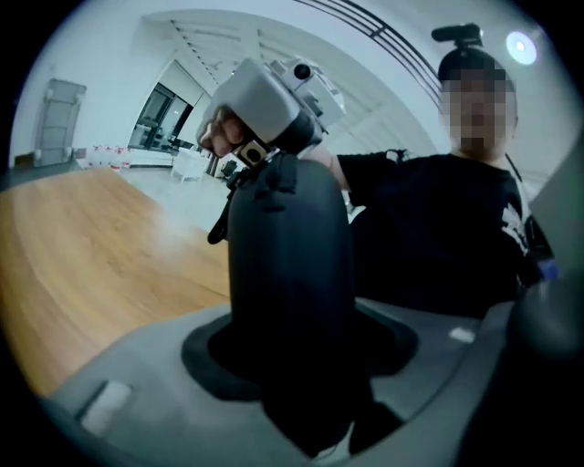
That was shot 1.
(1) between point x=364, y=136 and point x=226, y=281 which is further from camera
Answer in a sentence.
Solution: I'd go with point x=364, y=136.
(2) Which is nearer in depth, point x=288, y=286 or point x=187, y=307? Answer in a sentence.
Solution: The closer one is point x=288, y=286.
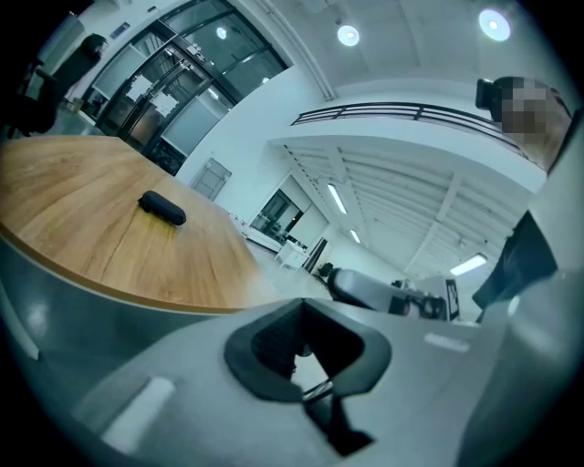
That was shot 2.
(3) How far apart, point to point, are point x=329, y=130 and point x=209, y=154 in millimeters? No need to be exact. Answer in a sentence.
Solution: It's about 2563 millimeters.
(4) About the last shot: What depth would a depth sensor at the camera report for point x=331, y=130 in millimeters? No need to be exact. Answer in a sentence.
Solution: Its depth is about 1732 millimeters.
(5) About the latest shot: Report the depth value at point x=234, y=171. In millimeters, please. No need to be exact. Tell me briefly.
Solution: Close to 2978 millimeters.
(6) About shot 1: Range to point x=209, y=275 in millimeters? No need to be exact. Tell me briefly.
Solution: 365 millimeters.
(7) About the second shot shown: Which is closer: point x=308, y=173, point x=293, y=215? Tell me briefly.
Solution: Point x=308, y=173.
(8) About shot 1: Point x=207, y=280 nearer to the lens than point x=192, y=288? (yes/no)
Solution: no
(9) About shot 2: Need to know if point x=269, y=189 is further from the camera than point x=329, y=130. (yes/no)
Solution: yes
